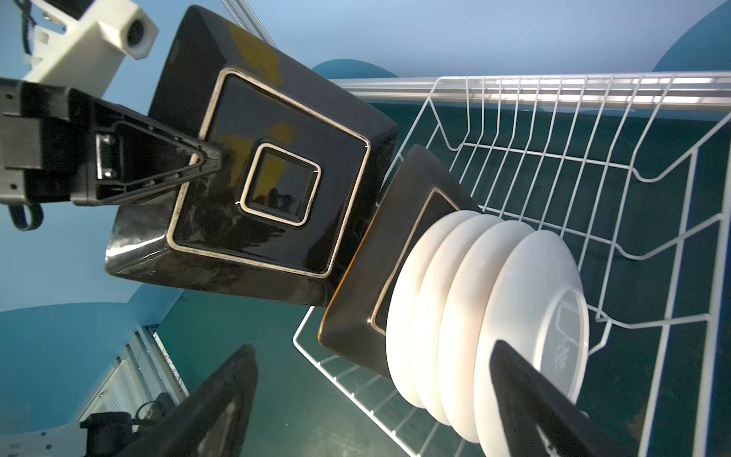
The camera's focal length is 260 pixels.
**The held square plate at (257, 189) vs the spot at (489, 398): how much deeper into the scene is the first in centimeters? Roughly is fine.**
4 cm

**How much distance separates the camera from the racked square plate at (387, 257) in centimeters? Roughly is fine.**
23 cm

**Report the depth value at the spot at (567, 18). Measure in centimeters. Roughly is fine.**
35 cm

**How long would a straight line from the spot at (196, 135) to the racked square plate at (387, 257) be in centimeters? Roughly is fine.**
18 cm

**Work out how far the held square plate at (257, 189) is from the spot at (567, 18). Measure in centimeters. Roughly is fine.**
45 cm

